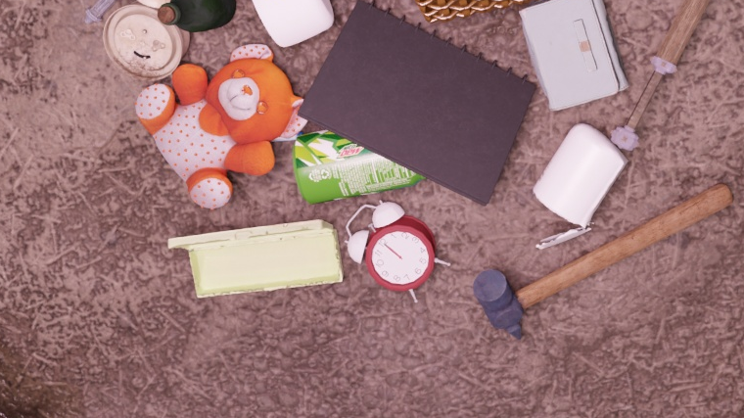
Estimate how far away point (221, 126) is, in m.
0.994
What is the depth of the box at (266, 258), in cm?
108.7
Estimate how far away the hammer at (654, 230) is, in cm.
105.9
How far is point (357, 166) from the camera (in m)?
1.006
